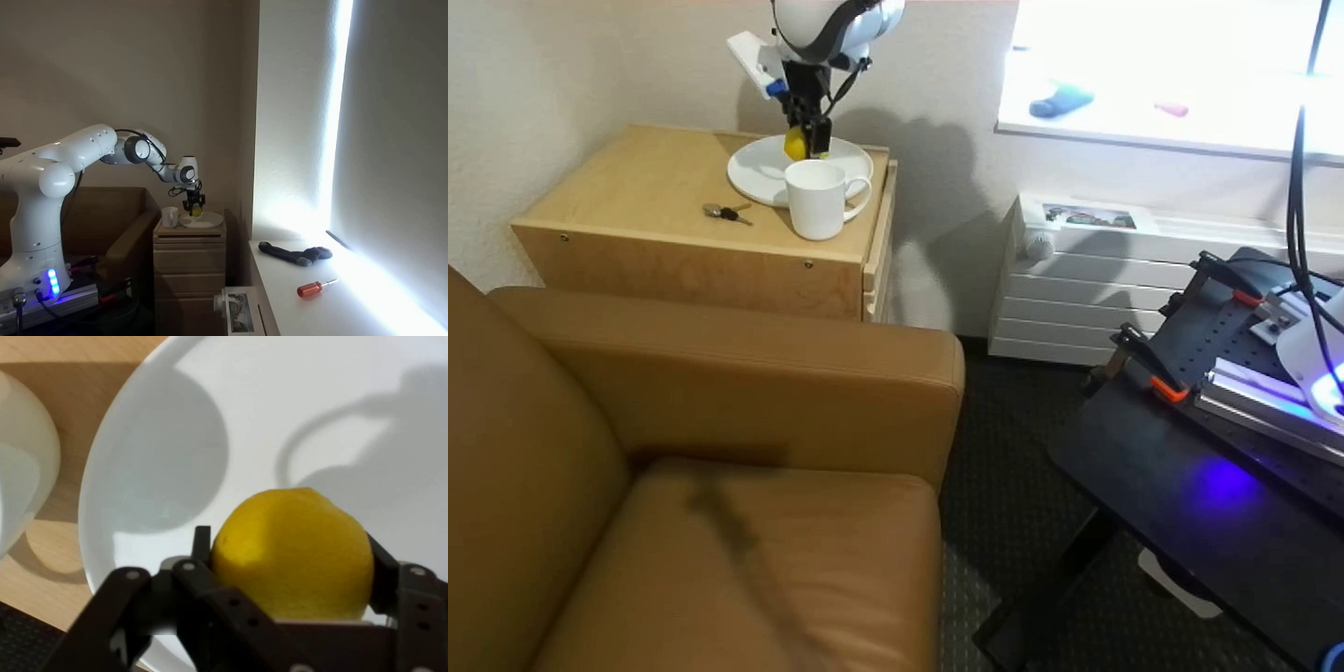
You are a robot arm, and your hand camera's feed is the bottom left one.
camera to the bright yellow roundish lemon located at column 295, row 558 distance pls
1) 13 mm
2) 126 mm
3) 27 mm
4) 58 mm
2) 126 mm
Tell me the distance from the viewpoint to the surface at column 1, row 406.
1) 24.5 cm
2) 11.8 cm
2) 11.8 cm
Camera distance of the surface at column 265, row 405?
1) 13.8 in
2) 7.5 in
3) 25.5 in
2) 7.5 in
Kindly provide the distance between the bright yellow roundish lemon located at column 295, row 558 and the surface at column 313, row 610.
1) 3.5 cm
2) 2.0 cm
2) 2.0 cm
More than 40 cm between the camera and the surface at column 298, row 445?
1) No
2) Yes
1) No
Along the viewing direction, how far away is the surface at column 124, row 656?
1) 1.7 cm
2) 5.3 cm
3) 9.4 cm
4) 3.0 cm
3) 9.4 cm
